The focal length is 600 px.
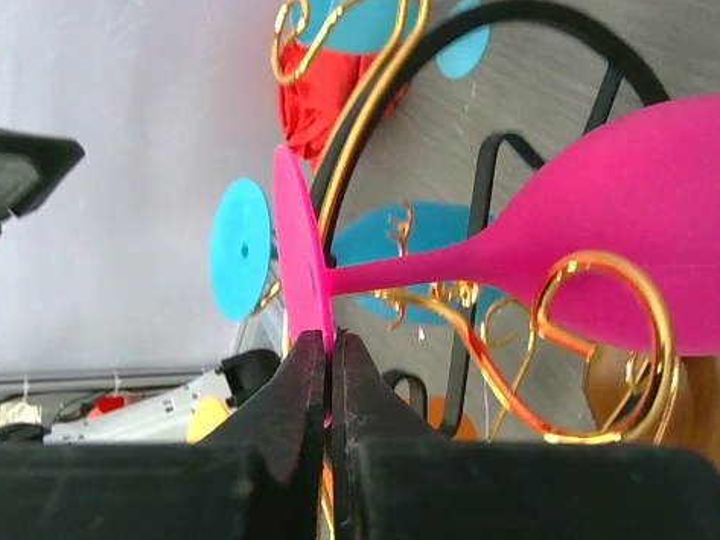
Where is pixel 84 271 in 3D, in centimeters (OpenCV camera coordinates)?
(-39.7, 0.2, 84.4)

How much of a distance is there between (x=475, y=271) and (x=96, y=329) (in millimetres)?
865

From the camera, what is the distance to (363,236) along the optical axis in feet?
1.158

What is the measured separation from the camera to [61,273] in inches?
32.64

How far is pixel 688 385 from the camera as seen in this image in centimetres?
37.6

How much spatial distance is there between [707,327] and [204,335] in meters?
0.922

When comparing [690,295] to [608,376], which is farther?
[608,376]

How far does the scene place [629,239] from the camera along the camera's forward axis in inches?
6.09

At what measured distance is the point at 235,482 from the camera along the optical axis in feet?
0.117

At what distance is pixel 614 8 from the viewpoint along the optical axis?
1.458 feet

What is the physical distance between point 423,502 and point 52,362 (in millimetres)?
1008

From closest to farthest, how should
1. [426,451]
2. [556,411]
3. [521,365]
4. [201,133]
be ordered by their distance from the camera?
[426,451] → [556,411] → [521,365] → [201,133]

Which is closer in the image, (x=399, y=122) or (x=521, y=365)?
(x=521, y=365)

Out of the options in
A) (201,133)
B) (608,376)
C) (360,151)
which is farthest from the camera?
(201,133)

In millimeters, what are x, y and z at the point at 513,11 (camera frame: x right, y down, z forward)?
(67, -112, 260)

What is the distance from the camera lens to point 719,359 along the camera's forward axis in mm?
363

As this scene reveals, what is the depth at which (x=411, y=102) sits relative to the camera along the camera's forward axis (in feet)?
2.129

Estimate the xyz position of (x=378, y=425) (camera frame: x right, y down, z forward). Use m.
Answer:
(0.003, 0.022, 0.085)

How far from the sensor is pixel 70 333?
0.893 m

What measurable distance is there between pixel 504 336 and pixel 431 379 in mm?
112

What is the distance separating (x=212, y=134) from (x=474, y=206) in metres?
0.616

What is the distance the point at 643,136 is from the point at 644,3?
1.075 ft

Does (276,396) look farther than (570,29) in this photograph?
No
